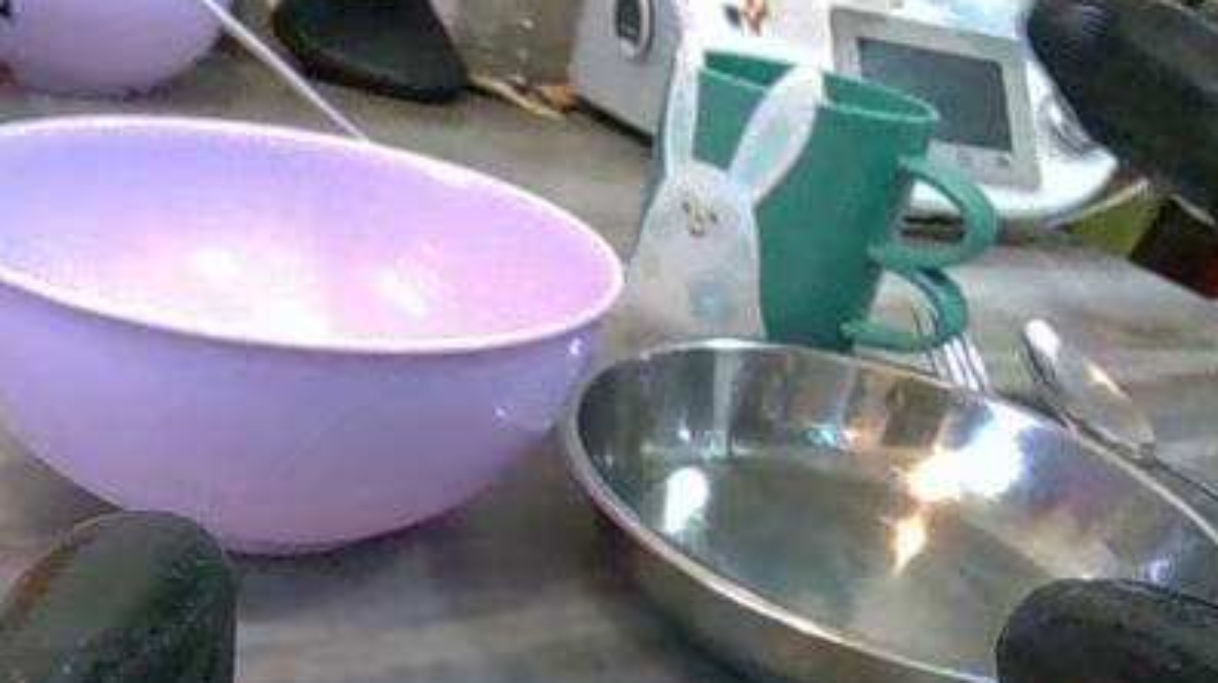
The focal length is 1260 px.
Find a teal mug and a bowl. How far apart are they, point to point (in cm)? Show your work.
Teal mug: pixel (782, 167), depth ≈ 34.8 cm
Bowl: pixel (413, 284), depth ≈ 31.4 cm
Difference across the image ≈ 10.6 cm
Depth difference = 34.8 - 31.4 = 3.4 cm
Distance = sqrt(difference across the image^2 + depth difference^2) = sqrt(10.6^2 + 3.4^2) = 11.1 cm
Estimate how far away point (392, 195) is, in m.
0.321
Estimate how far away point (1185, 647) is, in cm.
8.4
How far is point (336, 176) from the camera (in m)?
0.322
